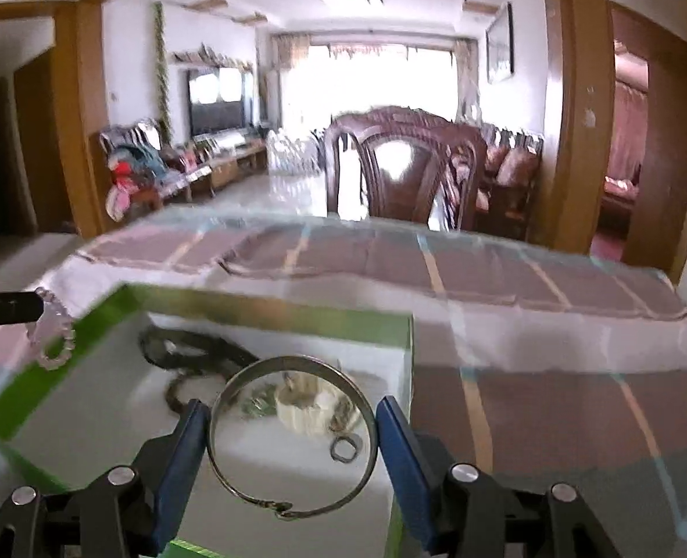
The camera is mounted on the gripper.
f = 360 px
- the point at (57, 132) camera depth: 224.9 cm
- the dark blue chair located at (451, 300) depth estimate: not in view
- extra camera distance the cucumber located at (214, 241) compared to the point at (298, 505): not visible
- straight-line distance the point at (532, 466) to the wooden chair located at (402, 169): 83.1 cm
